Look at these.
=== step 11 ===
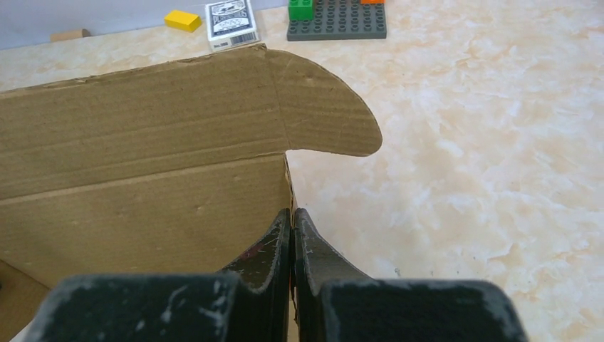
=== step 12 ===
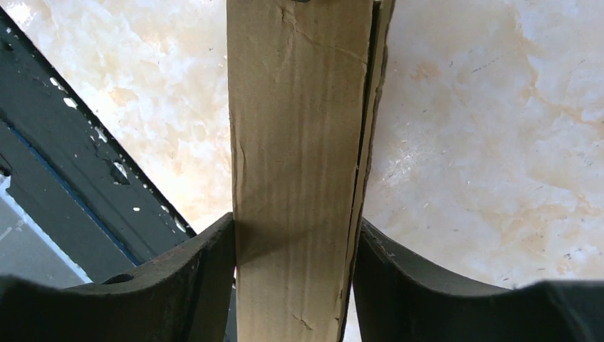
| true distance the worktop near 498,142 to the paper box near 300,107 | 14.9 centimeters. |
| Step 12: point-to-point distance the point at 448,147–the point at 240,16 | 15.3 centimeters. |
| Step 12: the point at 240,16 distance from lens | 10.3 centimeters. |
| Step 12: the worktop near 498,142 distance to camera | 19.2 centimeters. |
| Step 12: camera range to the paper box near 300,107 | 10.9 centimeters. |
